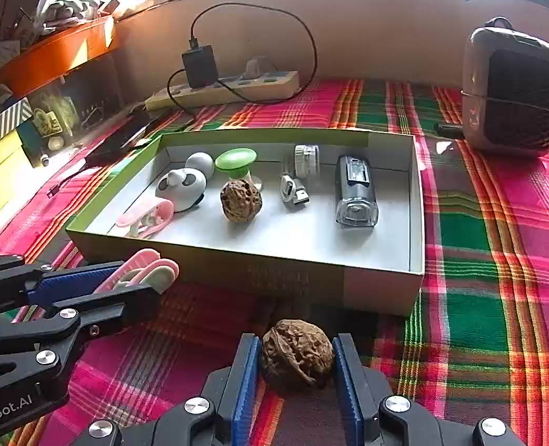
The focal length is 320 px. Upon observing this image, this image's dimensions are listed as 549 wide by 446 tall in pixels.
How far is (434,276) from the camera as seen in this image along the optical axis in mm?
172

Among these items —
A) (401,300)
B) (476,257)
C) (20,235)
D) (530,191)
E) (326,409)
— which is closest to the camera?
(326,409)

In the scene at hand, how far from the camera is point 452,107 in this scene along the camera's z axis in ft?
1.247

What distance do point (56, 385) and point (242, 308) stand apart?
0.375 ft

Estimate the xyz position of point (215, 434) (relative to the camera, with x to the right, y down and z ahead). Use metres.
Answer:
(-0.016, 0.053, 0.067)

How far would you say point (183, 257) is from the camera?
176 mm

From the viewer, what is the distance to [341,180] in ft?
0.728

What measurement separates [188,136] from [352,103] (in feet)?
0.745

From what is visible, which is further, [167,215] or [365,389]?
[167,215]

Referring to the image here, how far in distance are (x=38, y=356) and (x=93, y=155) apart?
1.222 ft

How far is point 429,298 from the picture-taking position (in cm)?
16.1

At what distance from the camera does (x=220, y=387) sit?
0.275 feet

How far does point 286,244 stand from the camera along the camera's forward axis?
8.24 inches

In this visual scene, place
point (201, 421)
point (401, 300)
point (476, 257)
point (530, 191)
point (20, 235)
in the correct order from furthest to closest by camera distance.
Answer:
point (20, 235) > point (530, 191) > point (476, 257) > point (401, 300) > point (201, 421)

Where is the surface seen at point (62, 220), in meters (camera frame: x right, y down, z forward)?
(-0.228, -0.010, 0.293)

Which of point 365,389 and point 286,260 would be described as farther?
point 286,260

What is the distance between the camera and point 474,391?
11.5cm

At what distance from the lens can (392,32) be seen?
0.432 m

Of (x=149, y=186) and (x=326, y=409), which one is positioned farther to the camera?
(x=149, y=186)

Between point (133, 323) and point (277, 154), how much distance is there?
7.75 inches

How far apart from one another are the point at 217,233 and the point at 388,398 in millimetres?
176

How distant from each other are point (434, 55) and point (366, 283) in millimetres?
473

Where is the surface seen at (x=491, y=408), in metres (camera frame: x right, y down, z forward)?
(0.102, 0.084, 0.106)
